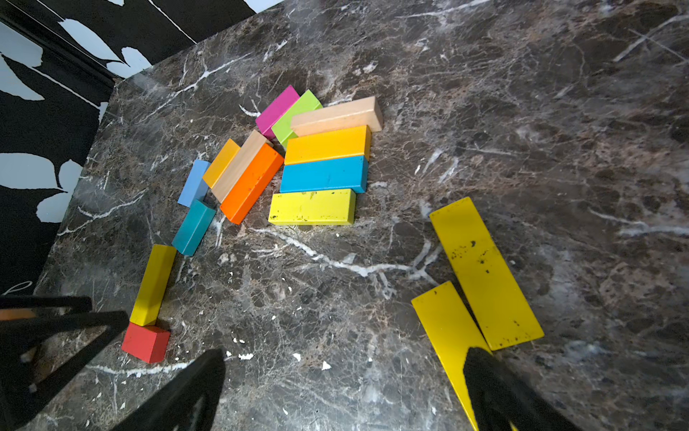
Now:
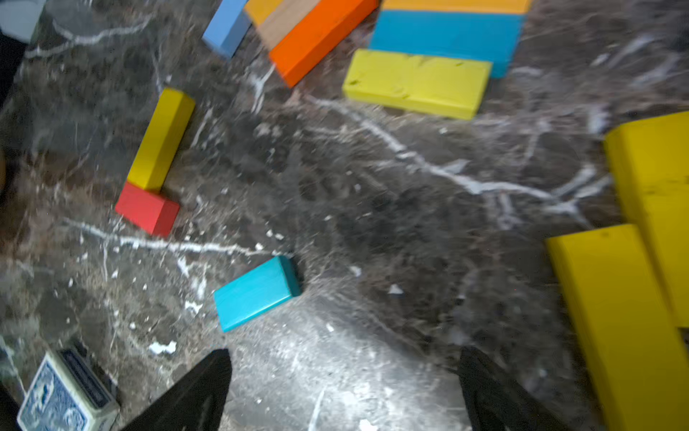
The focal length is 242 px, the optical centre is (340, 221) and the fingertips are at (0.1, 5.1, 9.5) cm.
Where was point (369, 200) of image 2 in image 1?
[299, 297]
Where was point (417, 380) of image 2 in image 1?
out of view
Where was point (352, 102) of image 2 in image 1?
[279, 227]
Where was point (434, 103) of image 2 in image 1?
[323, 221]
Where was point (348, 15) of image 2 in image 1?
[265, 173]
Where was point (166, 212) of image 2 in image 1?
[160, 341]
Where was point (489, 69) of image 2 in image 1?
[351, 192]
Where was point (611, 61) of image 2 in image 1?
[424, 169]
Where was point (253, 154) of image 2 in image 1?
[219, 279]
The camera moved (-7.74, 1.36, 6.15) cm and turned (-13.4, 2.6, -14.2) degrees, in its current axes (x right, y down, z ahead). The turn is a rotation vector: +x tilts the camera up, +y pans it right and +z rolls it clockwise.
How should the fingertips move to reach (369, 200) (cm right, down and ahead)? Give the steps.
Same point in image 1: (299, 297)
Lens distortion: small
With the camera's turn undone = (299, 297) rotated by (13.4, -2.6, 14.2) degrees = (279, 226)
Parallax in x = 279 − 369 = -90 px
Pixels from centre = 279 − 340 = -61 px
Depth = (focal length × move right − pixels from centre × move ahead) ÷ parallax = (242 × (-7.74) − (-61) × 6.15) ÷ (-90) = (-1873.08 − (-375.15)) ÷ (-90) = -1497.93 ÷ (-90) = 16.6 cm
Right of the camera = (x − centre x) × depth ÷ focal length = (369 − 340) × 16.6 ÷ 242 = 2.0 cm
Down from the camera = (y − centre y) × depth ÷ focal length = (200 − 221) × 16.6 ÷ 242 = -1.4 cm
Offset = (right, down, depth) − fingertips = (2.0, -1.4, 16.6) − (0.1, 5.1, 9.5) = (1.9, -6.5, 7.1) cm
Is that point where the fingertips would close? no
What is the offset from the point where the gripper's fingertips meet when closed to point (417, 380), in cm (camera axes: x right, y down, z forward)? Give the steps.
Same point in image 1: out of view, so can't triangulate
Depth ≈ 14.3 cm
Right of the camera ≈ 4.5 cm
Down from the camera ≈ 8.7 cm
Offset = (right, down, depth) − fingertips = (4.5, 8.7, 14.3) − (0.1, 5.1, 9.5) = (4.4, 3.6, 4.8) cm
Is that point where the fingertips would close? no
